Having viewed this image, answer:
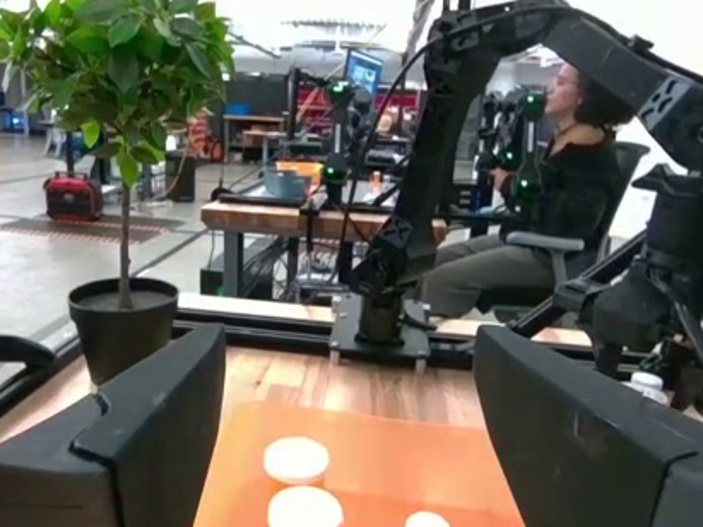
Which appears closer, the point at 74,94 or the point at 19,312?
the point at 74,94

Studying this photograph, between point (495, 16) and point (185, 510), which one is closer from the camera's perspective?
point (185, 510)

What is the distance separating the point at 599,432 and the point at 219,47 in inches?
22.20

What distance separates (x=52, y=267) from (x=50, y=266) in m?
0.06

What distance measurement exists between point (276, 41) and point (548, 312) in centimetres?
447.4

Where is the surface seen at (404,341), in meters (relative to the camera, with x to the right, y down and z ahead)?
(0.067, 0.101, 0.728)

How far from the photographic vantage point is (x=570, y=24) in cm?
53.9

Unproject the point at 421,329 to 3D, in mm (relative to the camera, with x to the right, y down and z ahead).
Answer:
(92, 88, 753)

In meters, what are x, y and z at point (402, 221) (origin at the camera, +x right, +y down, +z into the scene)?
(0.060, -0.050, 0.671)

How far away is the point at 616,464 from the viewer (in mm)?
69

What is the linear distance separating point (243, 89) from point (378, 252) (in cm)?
439.4

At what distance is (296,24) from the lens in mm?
4585

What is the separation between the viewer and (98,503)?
0.05m

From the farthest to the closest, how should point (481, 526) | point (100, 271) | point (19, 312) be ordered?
point (100, 271) → point (19, 312) → point (481, 526)

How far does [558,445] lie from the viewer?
8.1 cm

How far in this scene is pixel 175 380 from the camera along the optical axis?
0.08m

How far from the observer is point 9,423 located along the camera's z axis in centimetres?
52.1

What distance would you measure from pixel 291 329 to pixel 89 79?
41.2 cm

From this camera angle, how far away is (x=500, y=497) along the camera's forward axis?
1.549ft

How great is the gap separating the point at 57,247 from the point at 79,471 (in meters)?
4.73

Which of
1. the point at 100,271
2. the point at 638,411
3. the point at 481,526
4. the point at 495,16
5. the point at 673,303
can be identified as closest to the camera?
the point at 638,411

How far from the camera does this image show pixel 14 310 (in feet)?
9.59

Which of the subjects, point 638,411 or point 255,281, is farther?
point 255,281
